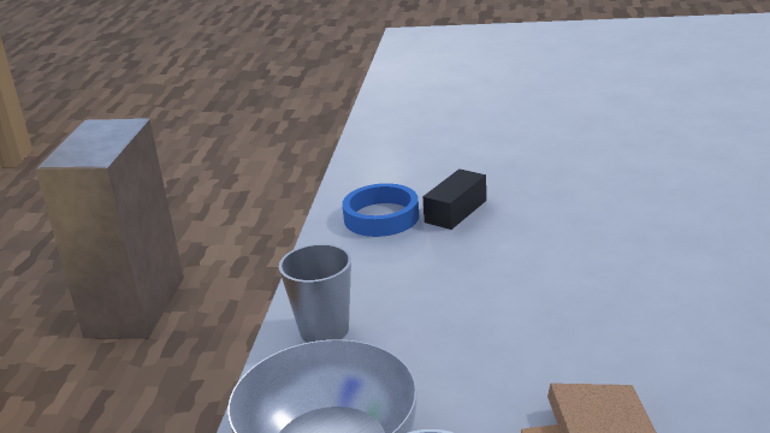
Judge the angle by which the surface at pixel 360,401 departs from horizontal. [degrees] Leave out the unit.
38

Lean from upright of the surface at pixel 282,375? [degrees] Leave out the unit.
19

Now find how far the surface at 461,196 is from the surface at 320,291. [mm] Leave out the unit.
289

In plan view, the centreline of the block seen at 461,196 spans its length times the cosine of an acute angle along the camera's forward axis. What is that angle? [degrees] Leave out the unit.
38

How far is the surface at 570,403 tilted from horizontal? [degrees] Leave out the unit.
10

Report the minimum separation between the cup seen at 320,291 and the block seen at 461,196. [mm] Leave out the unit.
205

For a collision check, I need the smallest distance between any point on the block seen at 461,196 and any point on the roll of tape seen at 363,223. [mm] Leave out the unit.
9

